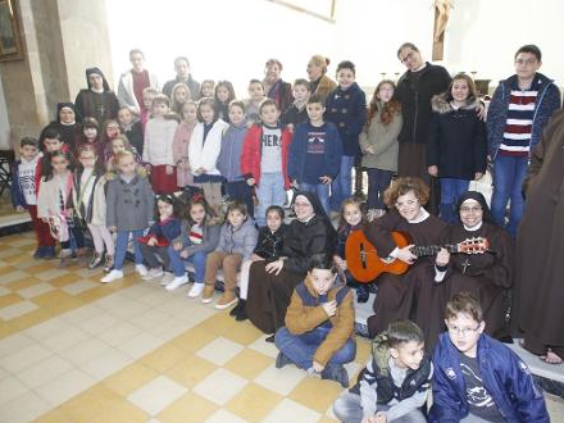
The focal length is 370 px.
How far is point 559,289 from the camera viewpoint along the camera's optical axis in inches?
95.8

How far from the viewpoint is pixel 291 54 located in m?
10.4

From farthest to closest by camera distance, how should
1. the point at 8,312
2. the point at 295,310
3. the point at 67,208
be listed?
1. the point at 67,208
2. the point at 8,312
3. the point at 295,310

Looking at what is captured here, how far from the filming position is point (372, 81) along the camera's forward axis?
11.8m

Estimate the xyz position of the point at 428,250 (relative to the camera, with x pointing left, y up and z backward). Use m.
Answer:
(-1.26, -0.33, -3.06)

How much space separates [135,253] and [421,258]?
12.3 feet

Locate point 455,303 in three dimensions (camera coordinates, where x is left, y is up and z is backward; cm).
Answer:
(-100, -53, -206)

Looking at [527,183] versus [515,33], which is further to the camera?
[515,33]

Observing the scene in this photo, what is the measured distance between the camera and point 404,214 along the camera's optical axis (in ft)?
10.8

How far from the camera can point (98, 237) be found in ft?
17.7

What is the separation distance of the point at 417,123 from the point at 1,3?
757 centimetres

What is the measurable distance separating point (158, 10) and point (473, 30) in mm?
8201

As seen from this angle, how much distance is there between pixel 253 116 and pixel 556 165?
11.8 ft

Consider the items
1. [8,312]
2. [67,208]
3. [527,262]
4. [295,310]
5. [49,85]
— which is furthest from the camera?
[49,85]

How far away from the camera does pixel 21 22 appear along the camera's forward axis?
22.5 ft

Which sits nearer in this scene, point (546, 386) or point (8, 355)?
point (546, 386)

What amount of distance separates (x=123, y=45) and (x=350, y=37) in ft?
24.4

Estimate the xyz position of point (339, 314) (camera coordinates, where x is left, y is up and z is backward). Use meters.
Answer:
(-0.48, -0.85, -3.06)

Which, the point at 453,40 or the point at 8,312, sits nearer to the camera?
the point at 8,312

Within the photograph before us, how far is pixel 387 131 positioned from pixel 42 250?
5102 millimetres

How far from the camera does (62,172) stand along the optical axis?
5390 mm

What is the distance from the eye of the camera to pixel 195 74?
8042mm

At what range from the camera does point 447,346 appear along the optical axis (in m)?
2.15
